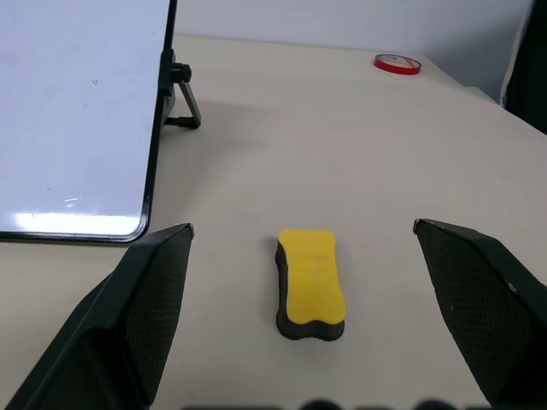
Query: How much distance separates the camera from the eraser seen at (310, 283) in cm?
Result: ~19.0 centimetres
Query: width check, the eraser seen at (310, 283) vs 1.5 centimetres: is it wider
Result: yes
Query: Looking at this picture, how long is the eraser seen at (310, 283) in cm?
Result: ~6.7 centimetres
